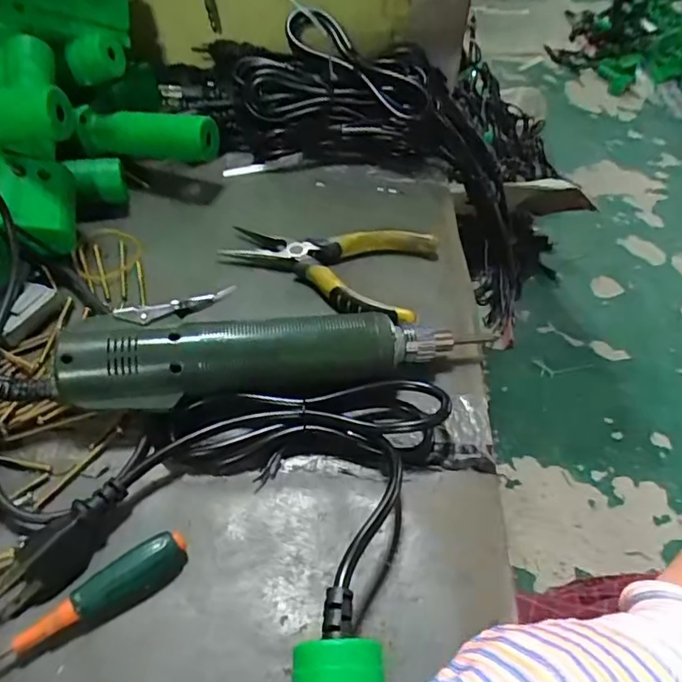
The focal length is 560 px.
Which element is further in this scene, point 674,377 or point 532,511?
point 674,377

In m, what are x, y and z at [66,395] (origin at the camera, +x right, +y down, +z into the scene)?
(-0.143, 0.029, 0.294)

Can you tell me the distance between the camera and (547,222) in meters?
1.596

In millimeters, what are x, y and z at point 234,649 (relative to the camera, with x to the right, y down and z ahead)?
(-47, 135, 247)

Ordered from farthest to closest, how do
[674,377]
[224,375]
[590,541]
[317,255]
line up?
[674,377] → [590,541] → [317,255] → [224,375]

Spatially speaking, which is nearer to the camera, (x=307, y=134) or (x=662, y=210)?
(x=307, y=134)

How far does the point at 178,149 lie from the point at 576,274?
4.511ft

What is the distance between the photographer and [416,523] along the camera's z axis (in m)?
0.288

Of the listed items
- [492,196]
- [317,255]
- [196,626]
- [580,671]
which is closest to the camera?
[580,671]

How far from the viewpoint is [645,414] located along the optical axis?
4.149 ft

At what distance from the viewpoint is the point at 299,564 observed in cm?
27.1

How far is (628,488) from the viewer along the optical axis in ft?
3.769

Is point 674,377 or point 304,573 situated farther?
point 674,377

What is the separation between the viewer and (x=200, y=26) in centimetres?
54.0

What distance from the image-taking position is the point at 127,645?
0.245m

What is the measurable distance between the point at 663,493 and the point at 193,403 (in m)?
1.145

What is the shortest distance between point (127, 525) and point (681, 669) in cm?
23.7

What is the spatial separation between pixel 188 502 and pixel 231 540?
3.1 centimetres

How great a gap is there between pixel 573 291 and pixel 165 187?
130.4 cm

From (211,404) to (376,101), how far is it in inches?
12.85

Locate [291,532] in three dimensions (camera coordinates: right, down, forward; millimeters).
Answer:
(-25, 95, 282)

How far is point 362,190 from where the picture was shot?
19.17 inches

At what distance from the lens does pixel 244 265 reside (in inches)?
16.22
